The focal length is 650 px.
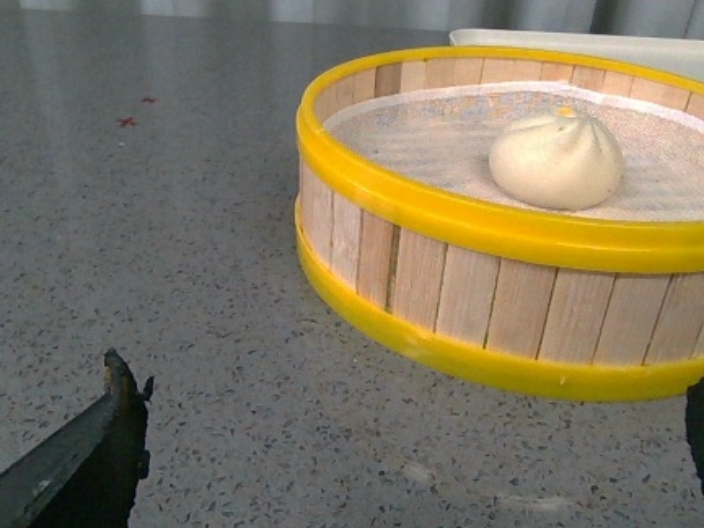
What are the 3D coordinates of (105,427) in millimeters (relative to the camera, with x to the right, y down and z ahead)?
(-32, 21, 84)

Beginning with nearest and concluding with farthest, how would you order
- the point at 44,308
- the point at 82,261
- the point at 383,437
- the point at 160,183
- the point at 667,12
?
1. the point at 383,437
2. the point at 44,308
3. the point at 82,261
4. the point at 160,183
5. the point at 667,12

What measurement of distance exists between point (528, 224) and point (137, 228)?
0.193 m

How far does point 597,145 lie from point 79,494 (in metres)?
0.254

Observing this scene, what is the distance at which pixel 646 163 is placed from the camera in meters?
0.334

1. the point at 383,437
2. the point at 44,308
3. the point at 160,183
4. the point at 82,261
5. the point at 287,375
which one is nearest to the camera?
the point at 383,437

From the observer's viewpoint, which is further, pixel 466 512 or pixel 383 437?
pixel 383 437

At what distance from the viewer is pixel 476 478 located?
0.628 ft

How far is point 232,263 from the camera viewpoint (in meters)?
0.286

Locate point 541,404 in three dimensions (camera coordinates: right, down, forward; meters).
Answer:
(0.064, 0.047, 0.217)

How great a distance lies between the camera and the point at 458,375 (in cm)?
22.5

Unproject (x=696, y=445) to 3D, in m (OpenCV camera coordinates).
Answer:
(0.052, 0.027, 0.097)

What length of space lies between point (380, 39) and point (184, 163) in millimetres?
380

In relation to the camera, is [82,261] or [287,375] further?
[82,261]

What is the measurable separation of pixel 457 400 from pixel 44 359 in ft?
0.471

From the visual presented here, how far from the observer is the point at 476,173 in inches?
12.31

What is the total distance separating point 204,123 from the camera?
1.424 ft

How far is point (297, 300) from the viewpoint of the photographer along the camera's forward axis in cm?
26.4

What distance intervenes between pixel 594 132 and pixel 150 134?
10.57 inches

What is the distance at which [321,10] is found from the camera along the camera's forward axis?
728mm

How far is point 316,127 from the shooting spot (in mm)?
247

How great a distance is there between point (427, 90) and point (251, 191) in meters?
0.115
